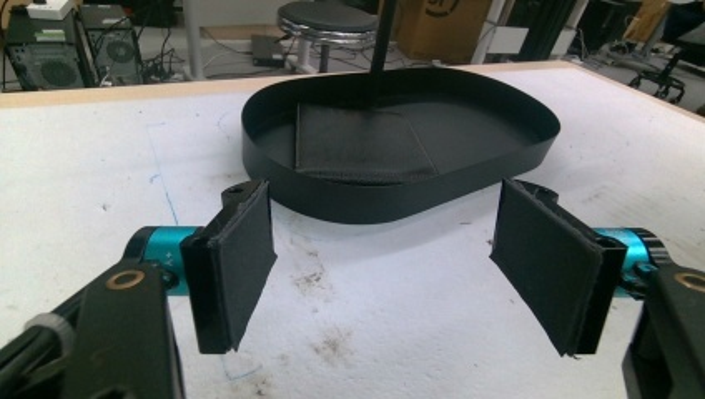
Can you see the tray? Write 1 for yes and 0 for no.

1

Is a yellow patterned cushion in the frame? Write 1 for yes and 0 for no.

0

